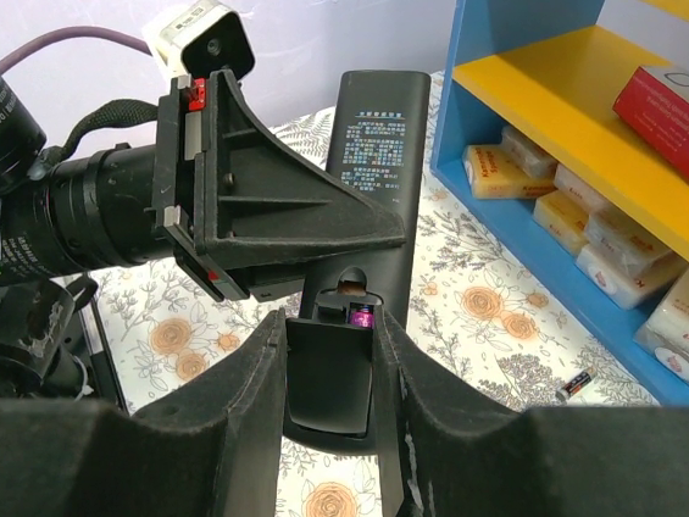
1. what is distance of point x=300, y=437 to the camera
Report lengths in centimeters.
16.7
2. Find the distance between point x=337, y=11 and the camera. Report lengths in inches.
24.9
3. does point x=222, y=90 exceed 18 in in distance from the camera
No.
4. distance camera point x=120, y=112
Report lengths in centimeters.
22.1
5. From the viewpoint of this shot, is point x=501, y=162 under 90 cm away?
Yes.
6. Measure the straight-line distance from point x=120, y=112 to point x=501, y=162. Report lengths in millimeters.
434
